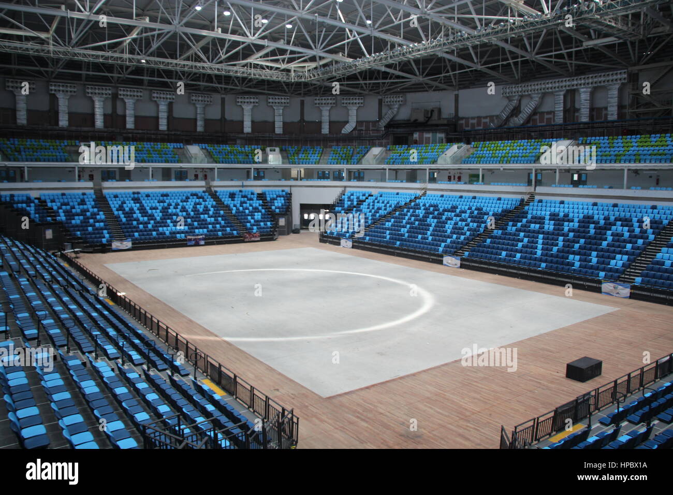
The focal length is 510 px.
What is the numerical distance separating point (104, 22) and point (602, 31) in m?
28.0

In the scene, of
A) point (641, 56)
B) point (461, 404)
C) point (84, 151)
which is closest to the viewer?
point (461, 404)

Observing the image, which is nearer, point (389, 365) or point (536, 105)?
point (389, 365)

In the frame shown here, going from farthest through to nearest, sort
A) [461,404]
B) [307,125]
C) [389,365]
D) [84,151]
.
[307,125], [84,151], [389,365], [461,404]

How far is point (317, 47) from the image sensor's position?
111 feet

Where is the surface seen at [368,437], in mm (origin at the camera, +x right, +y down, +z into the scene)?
(677, 3970, 10727)

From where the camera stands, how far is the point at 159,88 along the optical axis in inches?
1935

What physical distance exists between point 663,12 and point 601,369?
88.5 ft

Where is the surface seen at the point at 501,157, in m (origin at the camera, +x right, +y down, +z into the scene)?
(12.47, -6.77, 38.66)

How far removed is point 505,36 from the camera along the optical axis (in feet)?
92.9

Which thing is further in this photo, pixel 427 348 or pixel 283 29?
pixel 283 29

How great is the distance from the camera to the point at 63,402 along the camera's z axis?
382 inches

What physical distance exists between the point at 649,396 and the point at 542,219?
22.0 meters

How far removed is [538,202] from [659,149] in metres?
7.48

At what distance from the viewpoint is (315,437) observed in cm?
1074

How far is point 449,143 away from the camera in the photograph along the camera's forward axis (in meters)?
47.0

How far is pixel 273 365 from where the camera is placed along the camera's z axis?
15070mm

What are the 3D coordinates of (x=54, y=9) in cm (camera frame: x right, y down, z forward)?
(-1553, -1314, 2825)

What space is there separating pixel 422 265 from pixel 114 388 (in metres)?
23.5

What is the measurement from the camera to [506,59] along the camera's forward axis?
42.8 meters

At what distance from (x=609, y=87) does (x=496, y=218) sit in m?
14.6

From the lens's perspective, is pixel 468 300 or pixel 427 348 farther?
pixel 468 300

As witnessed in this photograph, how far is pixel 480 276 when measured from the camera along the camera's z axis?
28.7 meters
